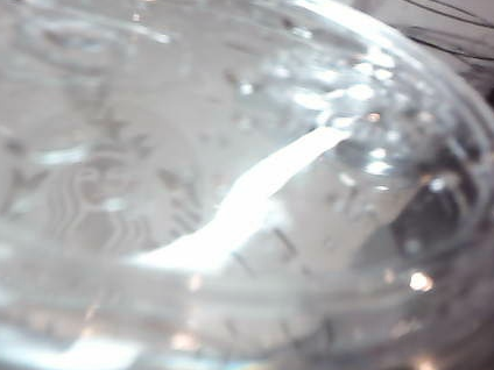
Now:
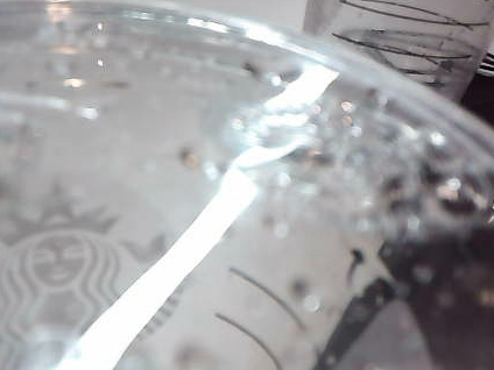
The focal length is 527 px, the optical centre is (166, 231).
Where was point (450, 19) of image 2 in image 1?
[486, 21]
